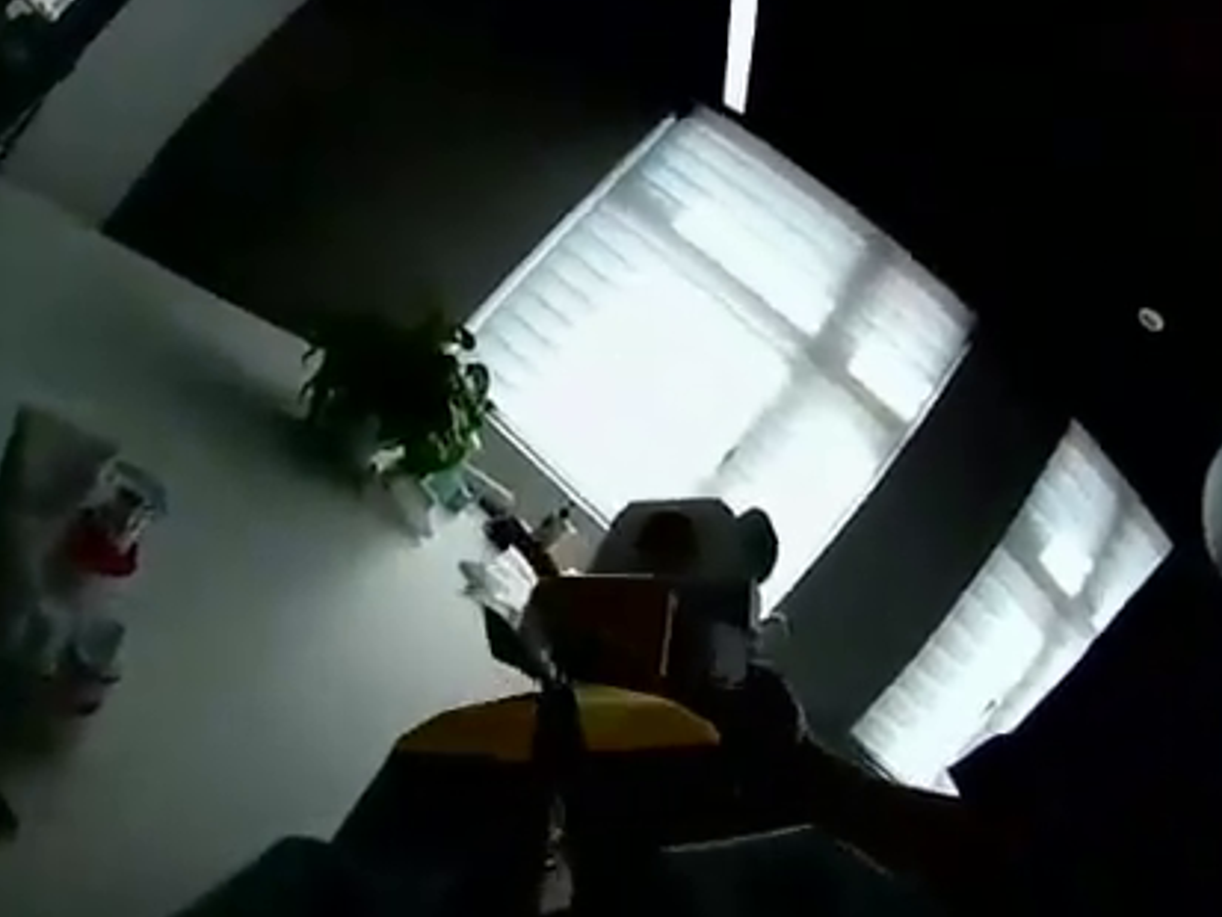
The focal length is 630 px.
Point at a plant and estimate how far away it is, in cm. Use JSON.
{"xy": [403, 386], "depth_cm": 106.6}
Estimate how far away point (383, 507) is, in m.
1.109
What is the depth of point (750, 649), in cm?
25.1
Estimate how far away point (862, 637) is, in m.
2.162
